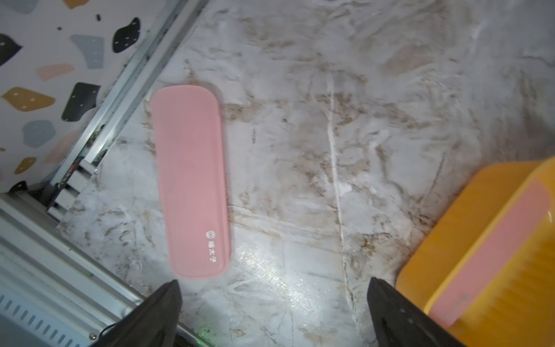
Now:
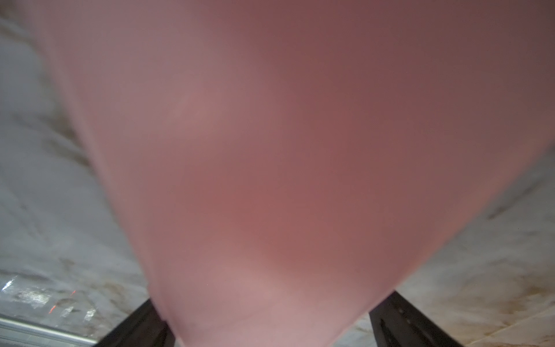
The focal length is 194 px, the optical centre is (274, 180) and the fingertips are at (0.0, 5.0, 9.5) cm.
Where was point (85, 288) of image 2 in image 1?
[135, 218]
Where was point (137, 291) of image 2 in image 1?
[155, 215]
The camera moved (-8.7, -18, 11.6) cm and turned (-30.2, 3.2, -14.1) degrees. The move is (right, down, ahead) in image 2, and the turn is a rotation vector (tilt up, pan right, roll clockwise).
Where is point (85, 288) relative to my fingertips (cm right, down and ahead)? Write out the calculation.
In image 1: (135, 218)
Lens distortion: small
Corrected for the turn = (135, 218) rotated by (30.2, -3.2, 14.1) degrees = (112, 70)
Parallax in y = 70 - 288 = -218 px
Pixels from centre = 70 - 180 = -110 px
Depth = (focal length * move down - pixels from centre * move ahead) / parallax = (194 * (-18) - (-110) * 11.6) / (-218) = (-3492 - (-1276)) / (-218) = -2216 / (-218) = 10.2 cm
Right of the camera: about -10.0 cm
Down from the camera: about 5.4 cm
Offset = (right, down, depth) - fingertips = (-10.0, 5.4, 10.2) - (0.0, 5.0, 9.5) = (-10.0, 0.4, 0.7) cm
If I closed now, would that point be between the fingertips? no
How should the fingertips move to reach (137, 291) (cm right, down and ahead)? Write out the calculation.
In image 1: (155, 215)
Lens distortion: small
Corrected for the turn = (155, 215) rotated by (30.2, -3.2, 14.1) degrees = (136, 73)
Parallax in y = 73 - 291 = -218 px
Pixels from centre = 73 - 180 = -107 px
Depth = (focal length * move down - pixels from centre * move ahead) / parallax = (194 * (-18) - (-107) * 11.6) / (-218) = (-3492 - (-1241.2)) / (-218) = -2250.8 / (-218) = 10.3 cm
Right of the camera: about -7.3 cm
Down from the camera: about 5.5 cm
Offset = (right, down, depth) - fingertips = (-7.3, 5.5, 10.3) - (0.0, 5.0, 9.5) = (-7.3, 0.5, 0.8) cm
If I closed now, would that point be between the fingertips? no
